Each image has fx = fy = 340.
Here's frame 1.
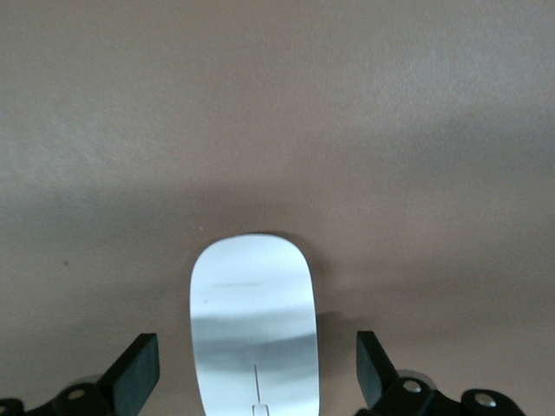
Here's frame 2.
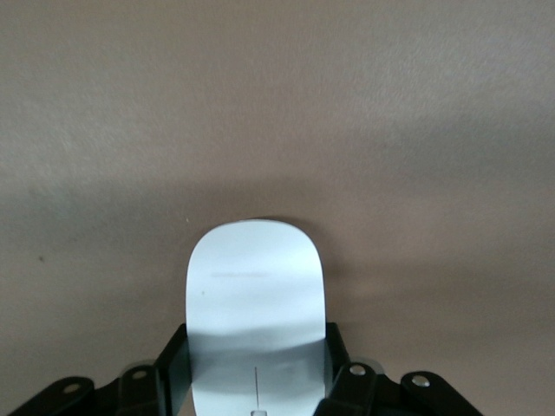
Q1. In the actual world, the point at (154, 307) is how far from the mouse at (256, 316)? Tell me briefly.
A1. ~4.9 centimetres

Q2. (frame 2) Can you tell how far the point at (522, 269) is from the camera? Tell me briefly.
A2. 14.8 centimetres or so.

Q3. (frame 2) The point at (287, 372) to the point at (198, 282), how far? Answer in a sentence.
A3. My estimate is 5.6 centimetres.

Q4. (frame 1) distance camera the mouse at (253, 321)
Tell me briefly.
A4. About 16.0 centimetres.

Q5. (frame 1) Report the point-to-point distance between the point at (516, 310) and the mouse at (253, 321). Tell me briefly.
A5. approx 13.0 centimetres

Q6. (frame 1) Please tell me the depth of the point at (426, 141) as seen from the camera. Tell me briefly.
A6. 15.1 centimetres.

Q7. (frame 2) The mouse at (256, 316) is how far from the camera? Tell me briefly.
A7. Roughly 14.6 centimetres from the viewpoint.

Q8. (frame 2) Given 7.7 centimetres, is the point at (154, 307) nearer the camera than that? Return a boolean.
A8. false

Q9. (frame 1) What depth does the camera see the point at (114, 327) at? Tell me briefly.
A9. Approximately 17.3 centimetres.

